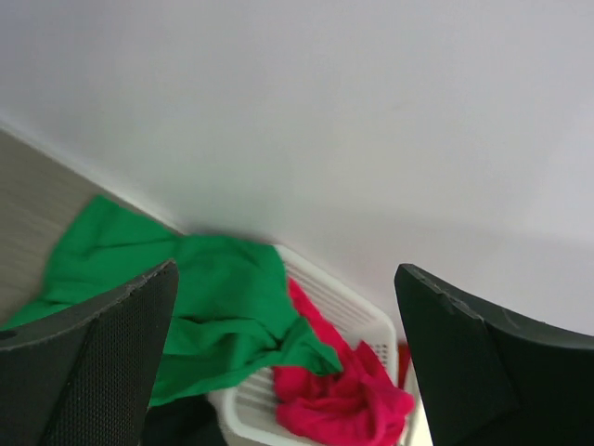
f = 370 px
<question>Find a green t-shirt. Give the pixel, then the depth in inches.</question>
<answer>213,297, 19.2in</answer>
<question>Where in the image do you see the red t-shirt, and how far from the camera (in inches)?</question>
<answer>340,400, 22.0in</answer>
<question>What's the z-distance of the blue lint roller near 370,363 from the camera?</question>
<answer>I can't find the blue lint roller in this picture.</answer>
